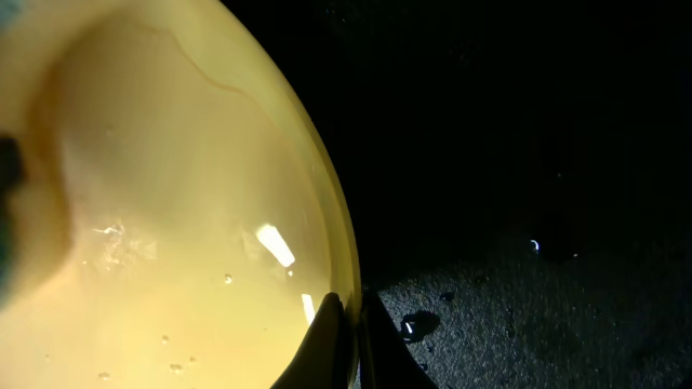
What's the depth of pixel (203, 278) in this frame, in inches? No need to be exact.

4 inches

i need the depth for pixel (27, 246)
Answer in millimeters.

117 millimeters

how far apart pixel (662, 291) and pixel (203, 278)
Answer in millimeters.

128 millimeters

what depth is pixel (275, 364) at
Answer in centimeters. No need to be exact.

11 centimeters

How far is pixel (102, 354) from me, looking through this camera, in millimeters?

120 millimeters

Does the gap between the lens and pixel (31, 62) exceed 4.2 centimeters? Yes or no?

Yes

